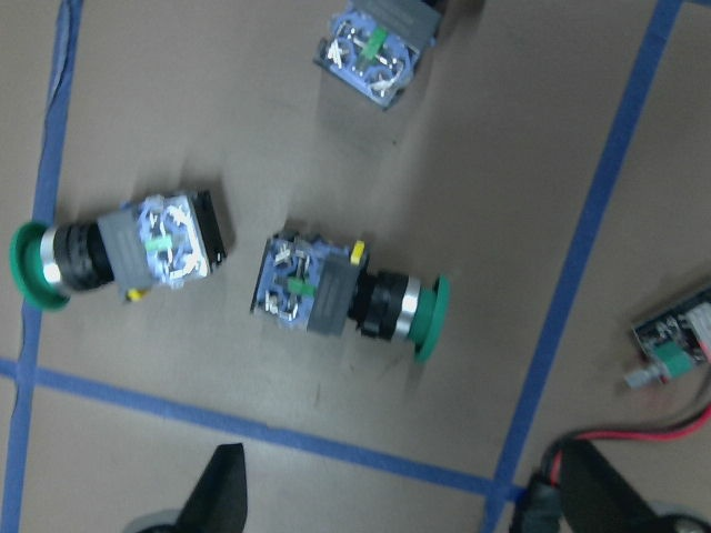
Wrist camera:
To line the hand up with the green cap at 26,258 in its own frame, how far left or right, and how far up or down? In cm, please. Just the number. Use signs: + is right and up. -15, 6
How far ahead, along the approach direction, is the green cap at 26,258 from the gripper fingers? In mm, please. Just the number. 55
